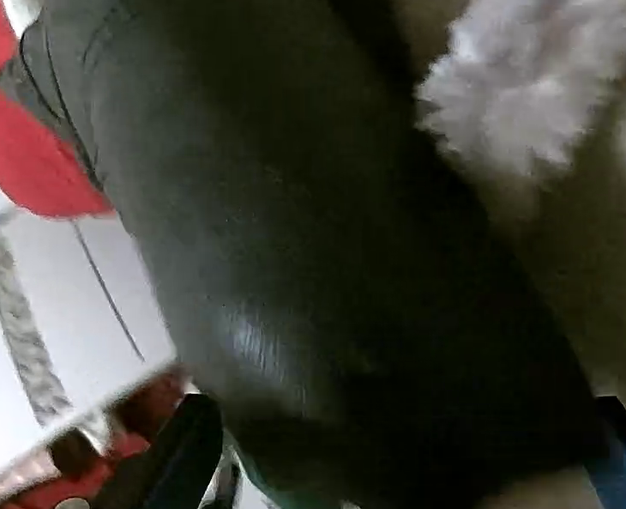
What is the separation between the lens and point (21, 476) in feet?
4.97

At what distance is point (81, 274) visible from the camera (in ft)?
6.22

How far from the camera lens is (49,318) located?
5.872 ft

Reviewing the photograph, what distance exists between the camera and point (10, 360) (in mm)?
1692

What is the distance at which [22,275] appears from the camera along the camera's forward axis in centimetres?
186.2

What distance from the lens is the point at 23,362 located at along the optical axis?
169.5cm

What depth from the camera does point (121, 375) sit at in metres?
1.72

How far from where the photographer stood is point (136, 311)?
1853mm

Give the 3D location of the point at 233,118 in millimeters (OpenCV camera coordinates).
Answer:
(-18, -30, 114)

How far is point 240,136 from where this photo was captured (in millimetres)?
113
